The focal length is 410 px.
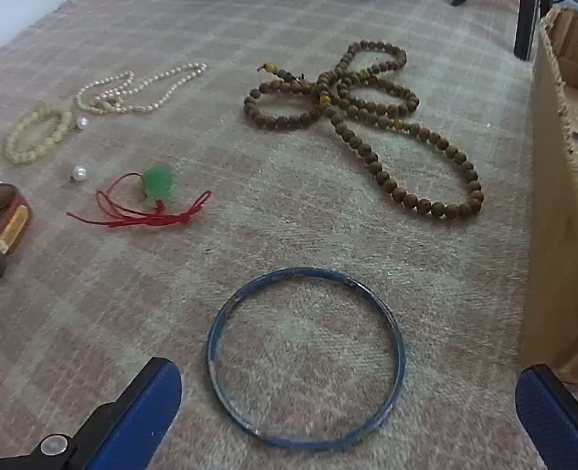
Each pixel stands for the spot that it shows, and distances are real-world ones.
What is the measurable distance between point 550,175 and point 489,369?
80 millimetres

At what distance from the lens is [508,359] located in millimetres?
129

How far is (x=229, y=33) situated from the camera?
0.316 metres

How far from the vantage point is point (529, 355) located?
118 millimetres

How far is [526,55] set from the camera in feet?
0.965

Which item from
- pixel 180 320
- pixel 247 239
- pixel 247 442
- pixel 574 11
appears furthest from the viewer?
pixel 574 11

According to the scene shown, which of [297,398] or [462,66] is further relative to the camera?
[462,66]

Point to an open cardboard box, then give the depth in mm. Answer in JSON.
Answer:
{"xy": [571, 215], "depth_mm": 98}

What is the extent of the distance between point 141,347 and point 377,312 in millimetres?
92

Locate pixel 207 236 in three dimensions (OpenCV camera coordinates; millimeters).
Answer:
(-36, 1, 176)

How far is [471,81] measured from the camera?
9.96 inches

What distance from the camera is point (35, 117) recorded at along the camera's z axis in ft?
0.859

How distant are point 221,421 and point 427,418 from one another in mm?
70

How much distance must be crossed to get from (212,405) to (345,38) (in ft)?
0.935

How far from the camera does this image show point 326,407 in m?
0.126

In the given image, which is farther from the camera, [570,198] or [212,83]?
[212,83]

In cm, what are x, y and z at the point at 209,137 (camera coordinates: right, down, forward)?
(-4.5, -5.5, 22.1)

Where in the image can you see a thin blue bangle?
[302,272]

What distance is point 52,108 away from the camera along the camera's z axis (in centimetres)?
26.2
